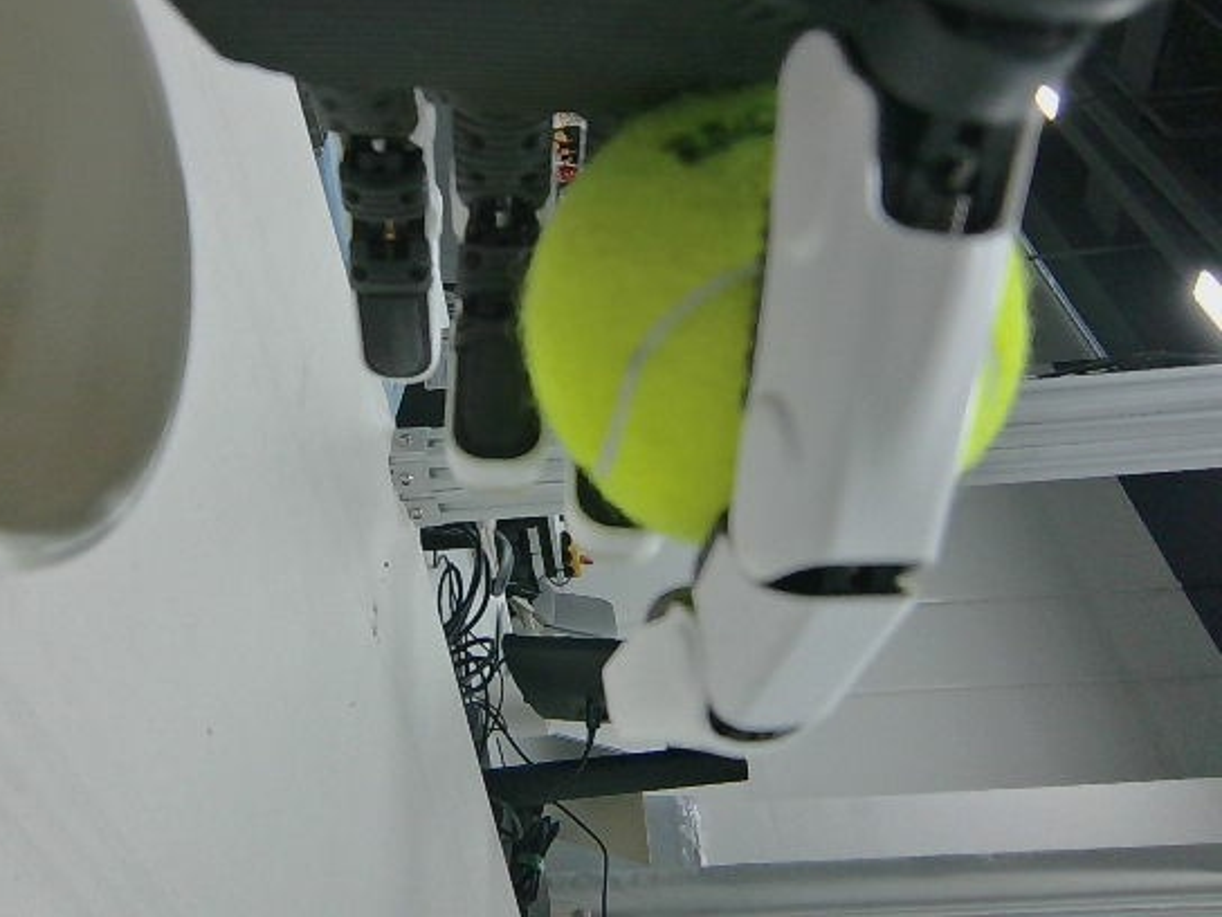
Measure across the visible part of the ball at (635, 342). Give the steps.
Real size ≈ 4.1 cm
Edge pixels: (616, 507), (664, 107)
Size in the image = √((664 - 616)² + (507 - 107)²) = 403 px
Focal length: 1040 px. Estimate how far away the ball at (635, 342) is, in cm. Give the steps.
Depth = focal length · real size / size in the image = 1040 · 4.1 / 403 = 10.6 cm
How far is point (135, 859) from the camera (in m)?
0.318
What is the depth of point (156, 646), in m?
0.342
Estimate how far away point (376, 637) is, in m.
0.629
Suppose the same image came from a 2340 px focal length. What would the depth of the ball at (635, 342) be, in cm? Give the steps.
Depth = focal length · real size / size in the image = 2340 · 4.1 / 403 = 23.8 cm
